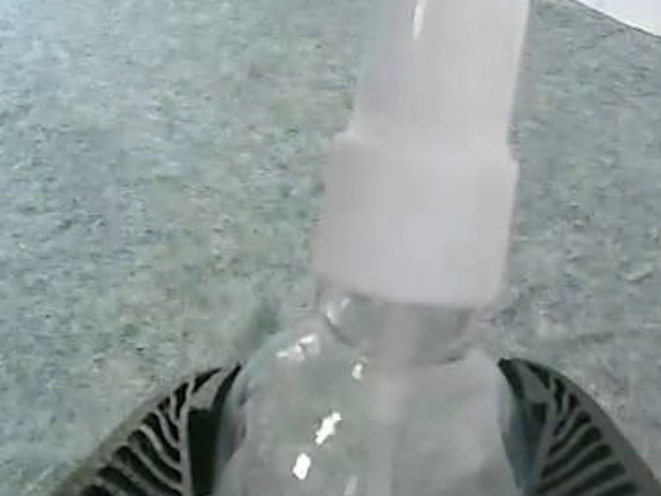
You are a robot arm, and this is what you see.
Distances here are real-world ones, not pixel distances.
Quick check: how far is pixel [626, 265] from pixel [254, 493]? 0.237 meters
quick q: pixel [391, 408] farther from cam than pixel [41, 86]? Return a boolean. False
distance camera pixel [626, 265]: 0.318 meters
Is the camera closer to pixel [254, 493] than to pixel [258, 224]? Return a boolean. True
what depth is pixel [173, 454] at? 0.106 meters
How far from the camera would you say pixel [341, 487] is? 0.116 meters
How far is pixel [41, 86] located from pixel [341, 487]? 0.330 meters
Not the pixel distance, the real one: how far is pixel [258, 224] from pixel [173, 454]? 0.229 meters
